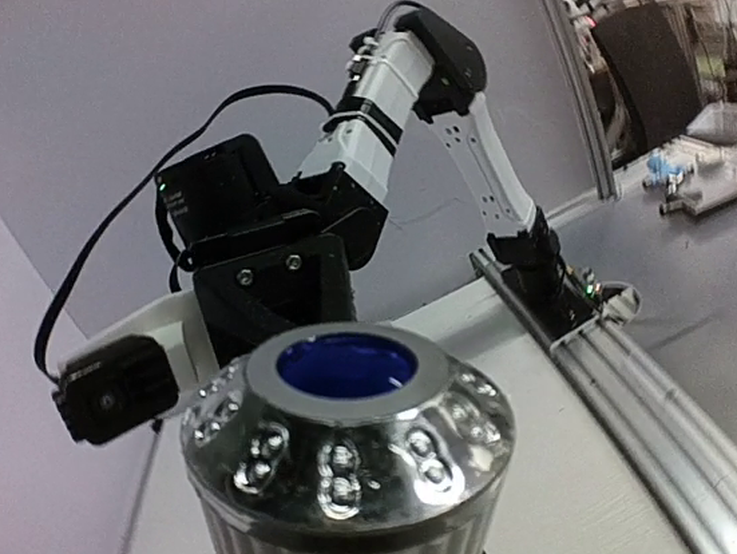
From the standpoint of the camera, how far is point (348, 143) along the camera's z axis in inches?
13.16

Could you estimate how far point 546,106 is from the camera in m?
0.73

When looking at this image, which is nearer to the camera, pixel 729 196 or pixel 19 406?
pixel 19 406

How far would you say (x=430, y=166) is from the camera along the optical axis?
0.75 m

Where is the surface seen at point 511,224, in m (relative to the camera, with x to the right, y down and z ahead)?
(0.186, -0.068, 0.570)

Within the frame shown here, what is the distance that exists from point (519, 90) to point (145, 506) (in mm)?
971

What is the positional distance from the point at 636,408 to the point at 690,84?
4.592 feet

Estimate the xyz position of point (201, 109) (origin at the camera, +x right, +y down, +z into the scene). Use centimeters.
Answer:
(-26.5, -26.5, 65.5)

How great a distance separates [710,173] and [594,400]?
1.753 ft

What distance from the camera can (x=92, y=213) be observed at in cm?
70.2

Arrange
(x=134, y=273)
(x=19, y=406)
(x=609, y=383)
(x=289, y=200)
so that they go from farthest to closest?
1. (x=134, y=273)
2. (x=19, y=406)
3. (x=609, y=383)
4. (x=289, y=200)

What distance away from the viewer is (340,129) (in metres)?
0.34

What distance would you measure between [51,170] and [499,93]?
79.7cm

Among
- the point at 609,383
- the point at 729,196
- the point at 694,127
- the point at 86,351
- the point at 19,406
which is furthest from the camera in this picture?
the point at 694,127

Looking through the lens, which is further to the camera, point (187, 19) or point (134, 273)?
point (134, 273)

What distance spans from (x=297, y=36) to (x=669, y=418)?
716 mm

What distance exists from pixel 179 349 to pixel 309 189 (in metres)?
0.17

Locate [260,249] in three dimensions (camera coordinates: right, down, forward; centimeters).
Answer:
(-5.1, -1.3, 21.2)

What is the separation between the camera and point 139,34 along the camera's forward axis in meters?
0.58

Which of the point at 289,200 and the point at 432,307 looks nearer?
the point at 289,200

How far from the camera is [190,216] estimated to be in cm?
25.1

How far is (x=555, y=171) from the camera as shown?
2.579 feet

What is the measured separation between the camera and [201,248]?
0.659 ft
